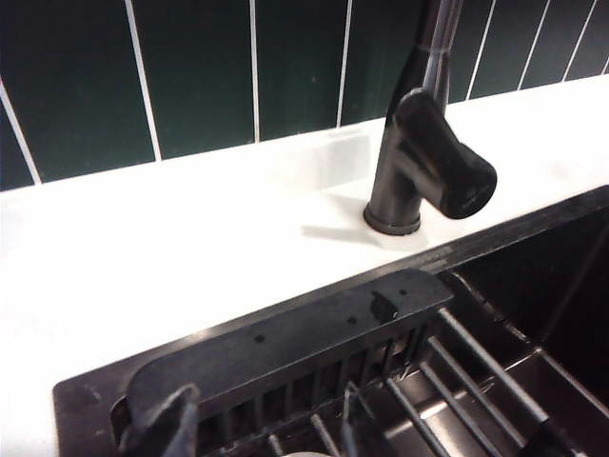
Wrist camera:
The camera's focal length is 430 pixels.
Question: How far from the camera would you say the spot at pixel (129, 18) is? Use a full sentence.
Answer: The estimated depth of the spot at pixel (129, 18) from the camera is 25.6 cm.

Question: What depth does the camera see the spot at pixel (46, 248) at? Tell me briefly.
Answer: The depth of the spot at pixel (46, 248) is 30.4 cm.

Question: What's the depth to the spot at pixel (303, 42)? Use a full sentence.
Answer: The estimated depth of the spot at pixel (303, 42) from the camera is 31.8 cm.

Question: From this vantage point, how far off is the spot at pixel (308, 301)? Use a full sentence.
Answer: From where the picture was taken, the spot at pixel (308, 301) is about 28.8 cm away.

Question: Estimate how far the spot at pixel (129, 18) lies from the spot at pixel (412, 325) in the physical scene. Use a full sentence.
Answer: The actual distance between the spot at pixel (412, 325) and the spot at pixel (129, 18) is close to 25.9 cm.

Question: depth of the spot at pixel (412, 325)
Use a full sentence.
Answer: Judging by eye, the spot at pixel (412, 325) is 29.0 cm from the camera.

